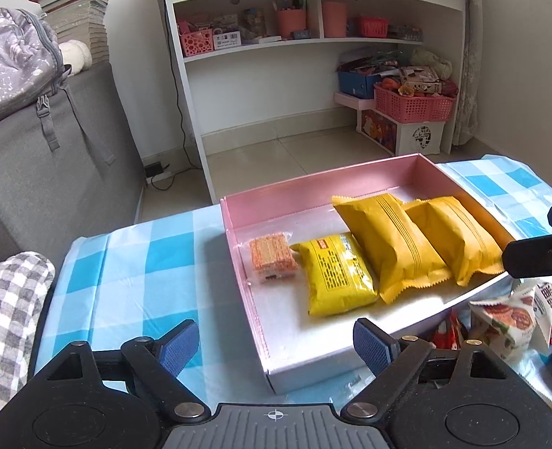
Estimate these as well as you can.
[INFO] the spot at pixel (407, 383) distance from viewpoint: 6.4 cm
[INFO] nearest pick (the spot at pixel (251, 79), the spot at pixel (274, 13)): the spot at pixel (274, 13)
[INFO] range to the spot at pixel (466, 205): 26.9 cm
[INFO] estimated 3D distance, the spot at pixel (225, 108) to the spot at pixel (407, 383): 120.9 cm
